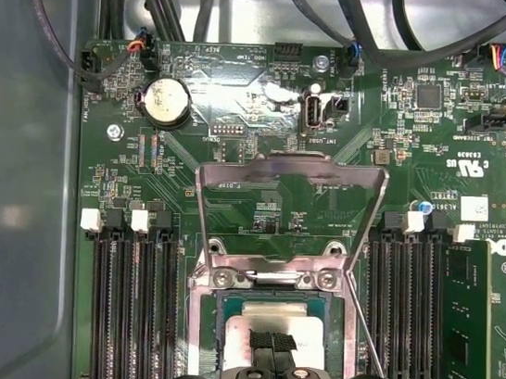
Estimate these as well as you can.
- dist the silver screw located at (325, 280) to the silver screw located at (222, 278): 5 cm.
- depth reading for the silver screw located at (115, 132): 17 cm.
